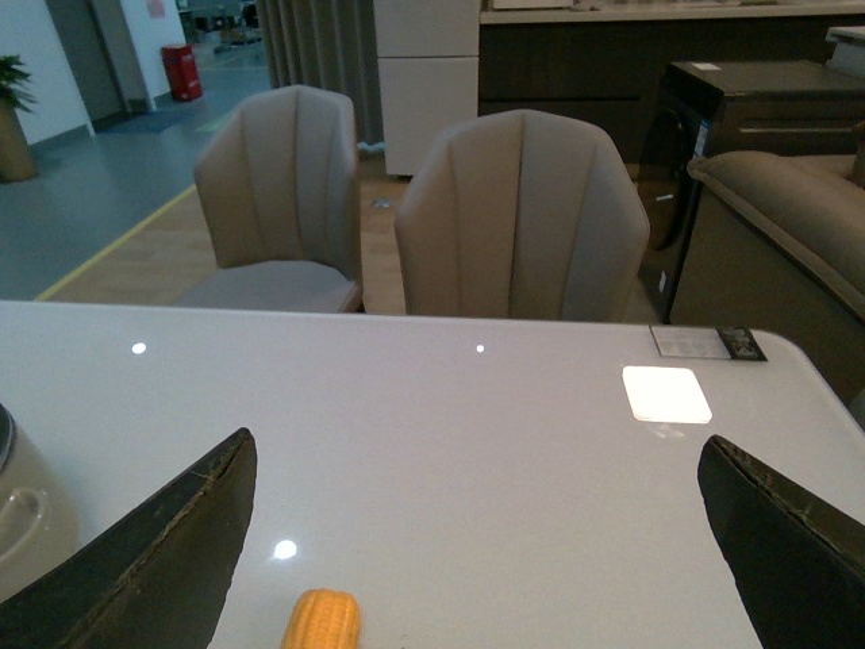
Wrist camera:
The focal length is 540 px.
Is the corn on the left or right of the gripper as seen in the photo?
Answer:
left
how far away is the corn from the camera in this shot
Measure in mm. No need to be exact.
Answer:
377 mm
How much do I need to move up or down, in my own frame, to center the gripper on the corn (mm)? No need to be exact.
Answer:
down by 293 mm
